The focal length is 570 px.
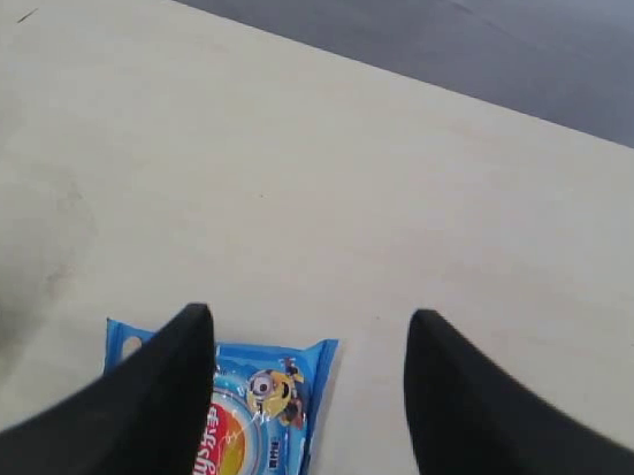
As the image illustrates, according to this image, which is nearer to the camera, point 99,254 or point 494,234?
point 99,254

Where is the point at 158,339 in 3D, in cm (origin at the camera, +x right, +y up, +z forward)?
(-2.7, -1.7, 9.7)

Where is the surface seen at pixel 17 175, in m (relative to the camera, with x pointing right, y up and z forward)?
(-0.201, 0.042, 0.376)

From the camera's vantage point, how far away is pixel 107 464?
0.061 meters

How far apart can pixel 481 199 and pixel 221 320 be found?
215mm

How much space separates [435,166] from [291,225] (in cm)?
12.9

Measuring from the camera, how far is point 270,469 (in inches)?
11.10

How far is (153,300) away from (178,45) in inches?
8.92

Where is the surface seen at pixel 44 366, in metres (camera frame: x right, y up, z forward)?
(-0.153, -0.072, 0.320)

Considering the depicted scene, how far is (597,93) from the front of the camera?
0.733 m

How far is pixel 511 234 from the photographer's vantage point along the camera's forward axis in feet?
1.380

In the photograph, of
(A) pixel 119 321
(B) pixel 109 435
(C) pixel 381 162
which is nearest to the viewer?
(B) pixel 109 435

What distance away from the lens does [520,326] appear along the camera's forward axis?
1.263ft

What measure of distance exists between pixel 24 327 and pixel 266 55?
279 millimetres

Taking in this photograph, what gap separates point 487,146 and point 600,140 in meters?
0.104

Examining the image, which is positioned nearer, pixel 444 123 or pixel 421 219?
pixel 421 219

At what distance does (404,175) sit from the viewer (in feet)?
1.414

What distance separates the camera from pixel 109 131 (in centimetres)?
40.5

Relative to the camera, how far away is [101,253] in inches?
14.10

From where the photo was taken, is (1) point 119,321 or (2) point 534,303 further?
(2) point 534,303

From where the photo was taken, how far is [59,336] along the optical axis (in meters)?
0.329

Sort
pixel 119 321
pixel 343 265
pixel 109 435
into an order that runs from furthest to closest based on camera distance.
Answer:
1. pixel 343 265
2. pixel 119 321
3. pixel 109 435

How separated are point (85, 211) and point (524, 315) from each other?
29.9 centimetres
